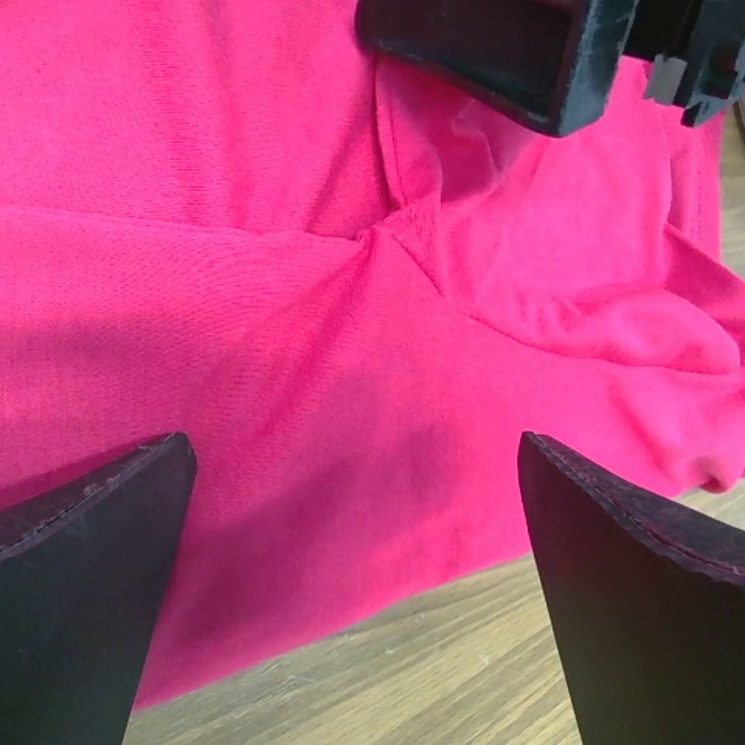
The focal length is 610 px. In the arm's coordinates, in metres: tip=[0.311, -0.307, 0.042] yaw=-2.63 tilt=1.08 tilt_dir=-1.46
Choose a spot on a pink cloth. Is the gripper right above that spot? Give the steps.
Pink cloth: pixel (211, 224)
Spot straight below the gripper: (303, 444)
Gap right in the image ≈ -0.027 m
Gap up in the image ≈ 0.058 m
Image right, in the arm's axes = (cos(yaw), sin(yaw)) = (cos(-2.63), sin(-2.63)) = (-0.872, -0.490)
Image up, in the arm's axes = (-sin(yaw), cos(yaw)) = (0.490, -0.872)
Move = gap right × image right + gap up × image up = -0.027 × (-0.872, -0.490) + 0.058 × (0.490, -0.872) = (0.052, -0.037) m
New position = tip + move = (0.311, -0.307) + (0.052, -0.037) = (0.363, -0.344) m
Length of the move = √(0.052² + (-0.037)²) = 0.064 m
Lined up (within 0.02 m)? 0.064 ≥ 0.02, so no
